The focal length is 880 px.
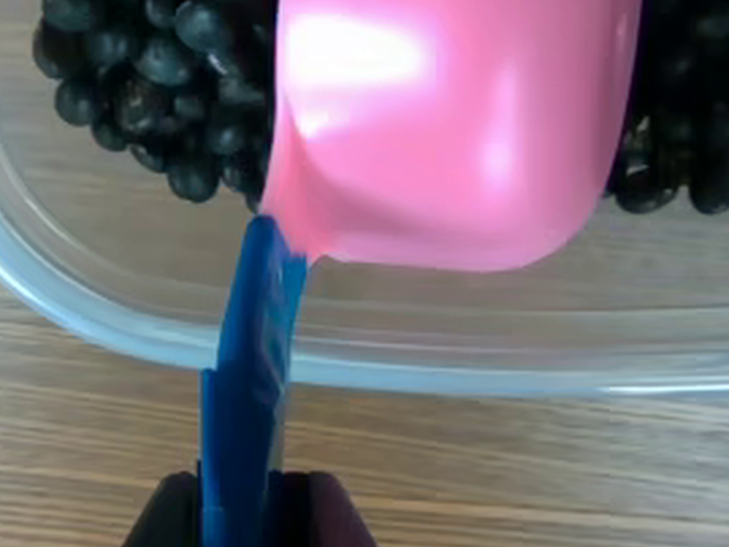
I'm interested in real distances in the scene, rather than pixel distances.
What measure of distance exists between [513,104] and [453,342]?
122mm

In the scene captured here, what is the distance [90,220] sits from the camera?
0.20 m

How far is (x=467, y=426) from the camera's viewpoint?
0.24 m

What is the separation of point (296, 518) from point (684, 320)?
0.16 metres

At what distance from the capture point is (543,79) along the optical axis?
0.11 m

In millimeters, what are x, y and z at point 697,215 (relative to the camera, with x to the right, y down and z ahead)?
(73, -13, 204)

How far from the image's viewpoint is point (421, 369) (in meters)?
0.14

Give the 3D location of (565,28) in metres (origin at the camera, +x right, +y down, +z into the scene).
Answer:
(0.024, -0.030, 0.108)

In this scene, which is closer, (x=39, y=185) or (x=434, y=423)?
(x=39, y=185)

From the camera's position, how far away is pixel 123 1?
0.13 metres

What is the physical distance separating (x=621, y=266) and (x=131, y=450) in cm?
13.8

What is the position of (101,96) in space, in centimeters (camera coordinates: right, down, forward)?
(-4.3, -2.9, 13.9)

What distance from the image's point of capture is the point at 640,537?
0.26 m

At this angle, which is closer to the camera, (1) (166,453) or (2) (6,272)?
(2) (6,272)

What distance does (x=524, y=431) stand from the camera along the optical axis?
0.24 metres

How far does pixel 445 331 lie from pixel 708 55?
98 mm

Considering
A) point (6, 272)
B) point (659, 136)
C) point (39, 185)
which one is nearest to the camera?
point (6, 272)

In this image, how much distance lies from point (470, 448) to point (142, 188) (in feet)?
0.36

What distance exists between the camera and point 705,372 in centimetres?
13.8

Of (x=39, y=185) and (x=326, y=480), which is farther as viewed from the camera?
(x=39, y=185)

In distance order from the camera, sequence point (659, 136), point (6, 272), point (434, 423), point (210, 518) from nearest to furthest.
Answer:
point (210, 518), point (6, 272), point (659, 136), point (434, 423)

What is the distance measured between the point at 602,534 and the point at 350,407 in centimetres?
8.1

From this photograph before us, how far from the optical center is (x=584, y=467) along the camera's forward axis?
0.24 m
